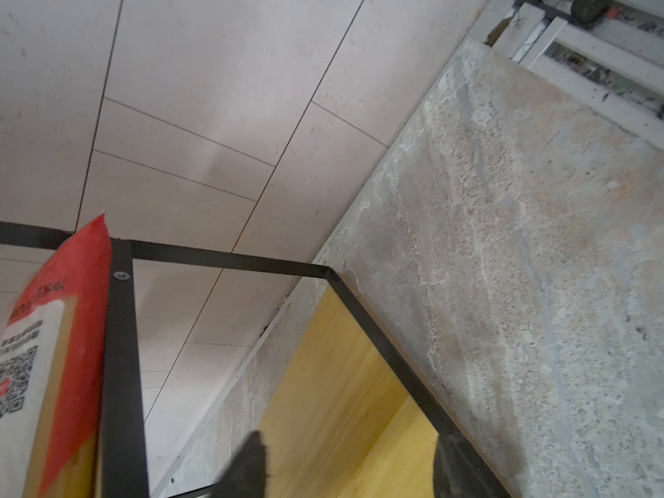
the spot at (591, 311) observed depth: 0.155 meters
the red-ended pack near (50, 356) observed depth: 0.139 meters
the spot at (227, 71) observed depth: 0.236 meters
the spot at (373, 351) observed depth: 0.253 meters
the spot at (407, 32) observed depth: 0.253 meters
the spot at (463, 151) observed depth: 0.229 meters
